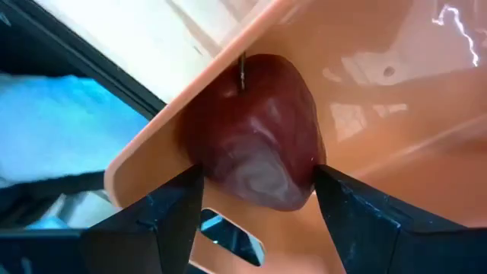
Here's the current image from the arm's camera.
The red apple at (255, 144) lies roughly 2 centimeters from the fingertips.
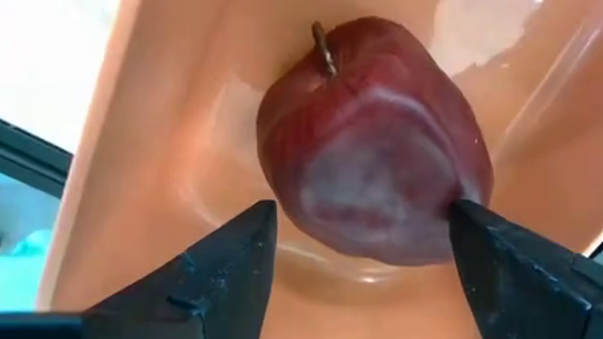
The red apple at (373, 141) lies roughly 2 centimeters from the fingertips.
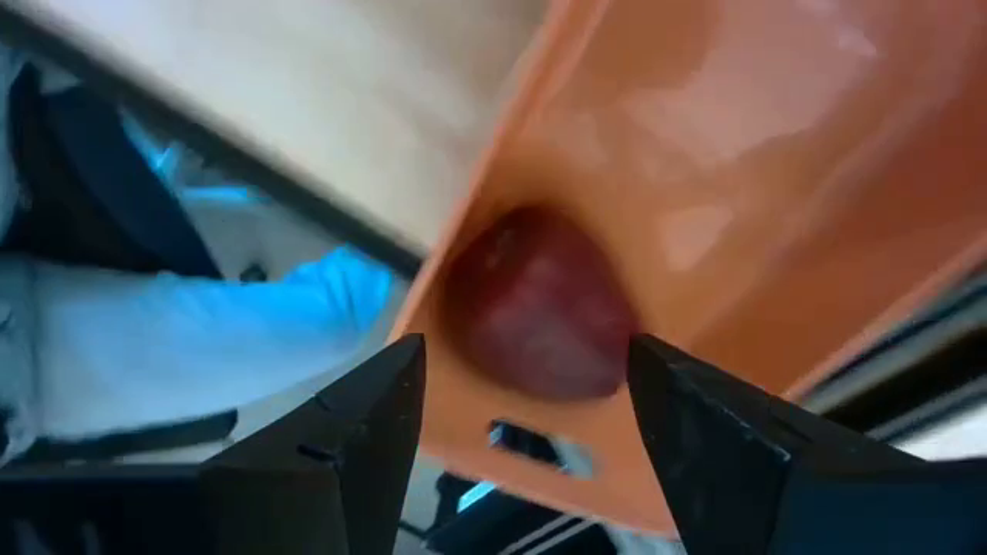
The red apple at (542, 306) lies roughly 6 centimeters from the fingertips.
